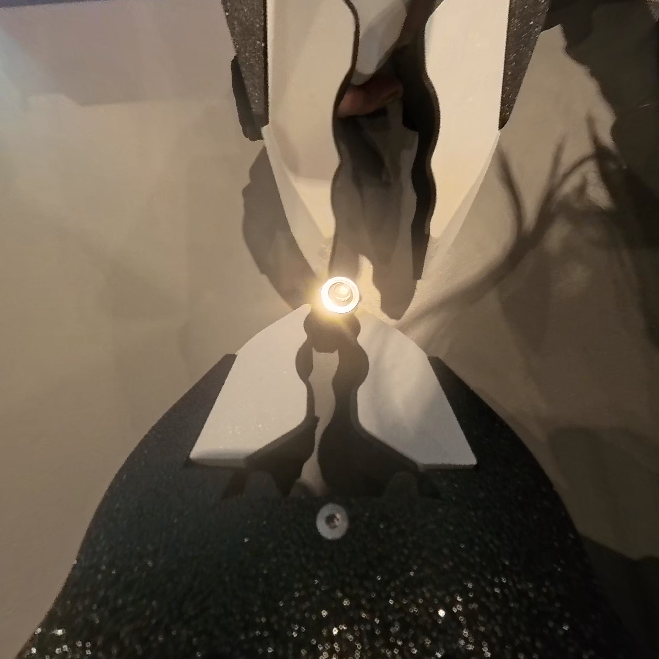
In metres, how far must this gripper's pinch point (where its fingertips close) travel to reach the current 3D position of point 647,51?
0.275

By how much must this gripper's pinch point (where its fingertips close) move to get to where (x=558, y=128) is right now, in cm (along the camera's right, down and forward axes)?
(14.1, -11.6, 2.7)

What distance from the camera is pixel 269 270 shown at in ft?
0.504

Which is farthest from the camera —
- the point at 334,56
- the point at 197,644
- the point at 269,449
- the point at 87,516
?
the point at 87,516

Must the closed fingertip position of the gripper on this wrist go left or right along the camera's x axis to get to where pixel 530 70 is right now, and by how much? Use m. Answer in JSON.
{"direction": "right", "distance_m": 0.130}

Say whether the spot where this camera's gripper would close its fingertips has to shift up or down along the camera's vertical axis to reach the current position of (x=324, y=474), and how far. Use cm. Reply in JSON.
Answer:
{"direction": "down", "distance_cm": 7.9}

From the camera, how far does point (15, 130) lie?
170mm

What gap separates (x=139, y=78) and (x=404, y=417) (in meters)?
0.255

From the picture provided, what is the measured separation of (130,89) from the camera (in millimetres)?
176

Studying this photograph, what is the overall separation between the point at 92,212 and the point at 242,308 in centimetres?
10.6

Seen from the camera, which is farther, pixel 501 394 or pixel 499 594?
pixel 501 394

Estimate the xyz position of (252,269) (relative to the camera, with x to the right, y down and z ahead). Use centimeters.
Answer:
(-4.3, -3.3, 15.4)

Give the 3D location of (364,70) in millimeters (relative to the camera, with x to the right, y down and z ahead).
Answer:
(15, -108, 116)

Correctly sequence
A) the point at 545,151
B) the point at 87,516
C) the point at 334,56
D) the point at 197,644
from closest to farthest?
the point at 197,644 → the point at 334,56 → the point at 87,516 → the point at 545,151

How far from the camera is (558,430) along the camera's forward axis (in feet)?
0.450

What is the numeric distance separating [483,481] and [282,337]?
7.4 centimetres

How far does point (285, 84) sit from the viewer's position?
87 mm

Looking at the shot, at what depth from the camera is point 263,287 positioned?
0.498ft

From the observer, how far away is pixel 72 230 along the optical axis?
0.157 metres

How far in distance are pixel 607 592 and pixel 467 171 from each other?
0.624 ft

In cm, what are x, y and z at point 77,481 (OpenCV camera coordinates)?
(-12.0, 7.2, 13.2)

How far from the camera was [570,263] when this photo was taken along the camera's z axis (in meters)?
0.154

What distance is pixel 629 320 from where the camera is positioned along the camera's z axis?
148mm

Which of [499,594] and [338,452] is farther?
[338,452]

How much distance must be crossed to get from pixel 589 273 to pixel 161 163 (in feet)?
0.836

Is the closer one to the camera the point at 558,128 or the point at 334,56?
the point at 334,56

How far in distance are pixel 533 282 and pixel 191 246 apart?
191 millimetres
